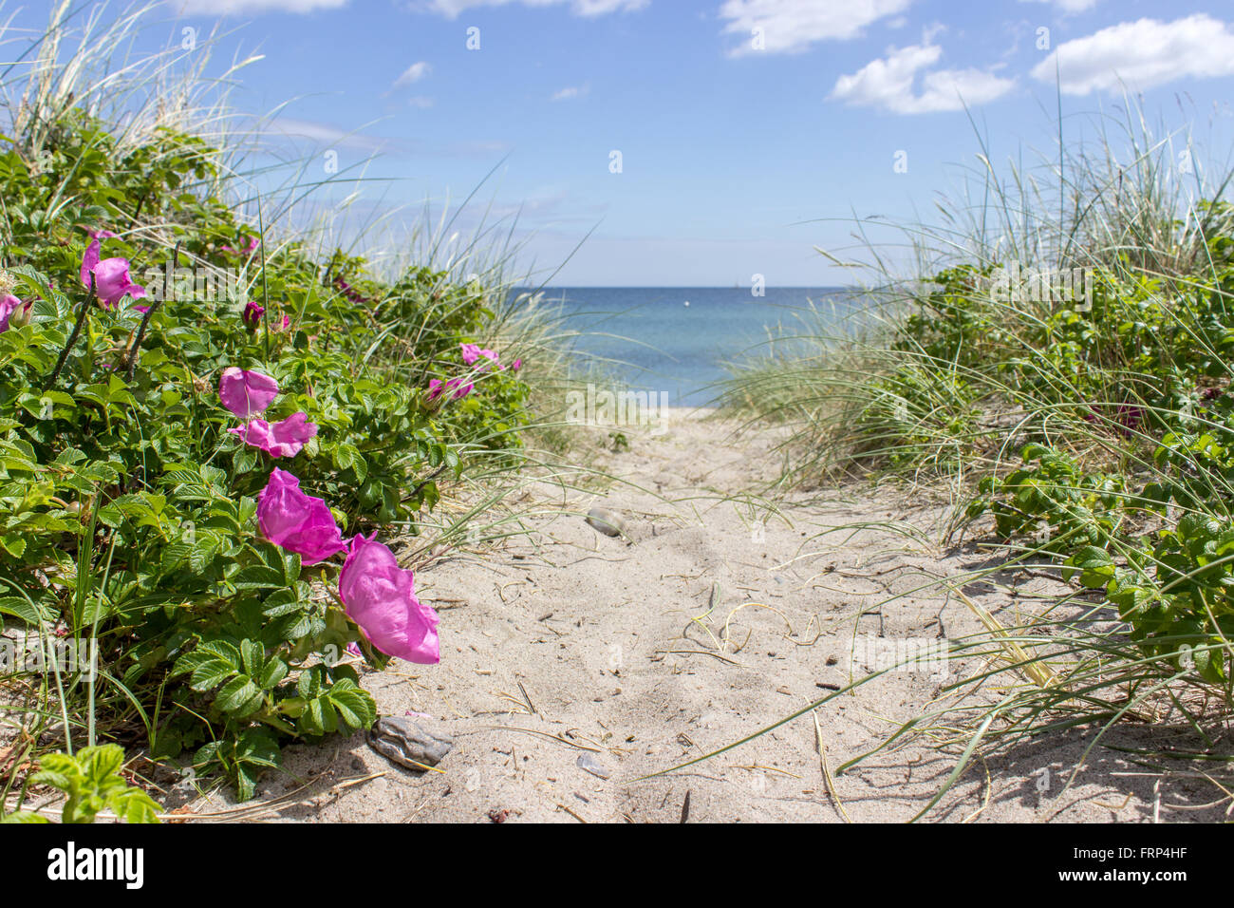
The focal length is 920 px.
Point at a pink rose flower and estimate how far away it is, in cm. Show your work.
Location: (387, 603)
Endpoints: (349, 545), (428, 664)
Span in pixels = √((428 - 349)² + (664 - 545)²) = 143 px
True span ≈ 8.4 cm
Distance = focal length · true span / span in pixels = 920 · 8.4 / 143 = 54.0 cm
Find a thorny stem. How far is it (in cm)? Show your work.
Location: (148, 317)
Endpoints: (124, 379), (179, 243)
Span in pixels = √((179 - 124)² + (379 - 243)²) = 147 px
True span ≈ 10.8 cm
Distance = focal length · true span / span in pixels = 920 · 10.8 / 147 = 67.6 cm
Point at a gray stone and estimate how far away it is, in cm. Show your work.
Location: (408, 743)
Endpoints: (369, 731), (448, 752)
Span in pixels = √((448 - 369)² + (752 - 731)²) = 82 px
True span ≈ 5.5 cm
Distance = focal length · true span / span in pixels = 920 · 5.5 / 82 = 61.7 cm
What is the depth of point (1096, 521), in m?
0.732
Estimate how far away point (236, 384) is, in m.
0.660
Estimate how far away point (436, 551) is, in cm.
90.8
